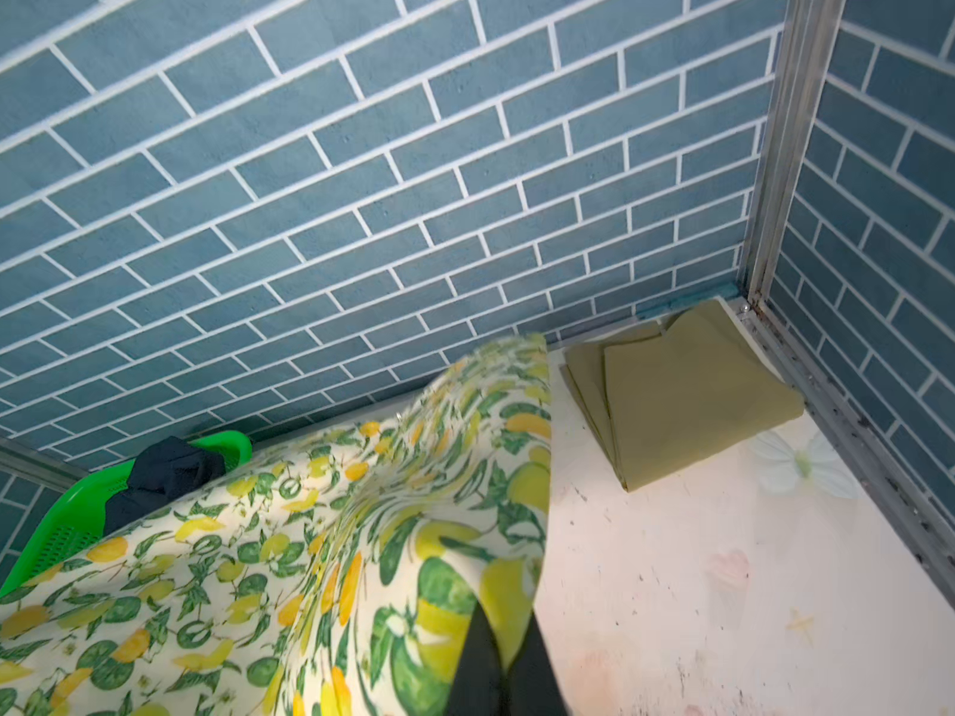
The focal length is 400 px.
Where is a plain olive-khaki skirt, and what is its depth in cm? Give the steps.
Position in the image: (690, 395)
Edges: (588, 424), (754, 351)
Span in pixels = √((754 − 588)² + (424 − 351)²) = 181 px
True span ≈ 23.1 cm
Distance = focal length × true span ÷ span in pixels = 400 × 23.1 ÷ 181 = 51.0 cm
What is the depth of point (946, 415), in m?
0.39
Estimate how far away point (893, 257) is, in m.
0.40
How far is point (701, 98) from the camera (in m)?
0.44
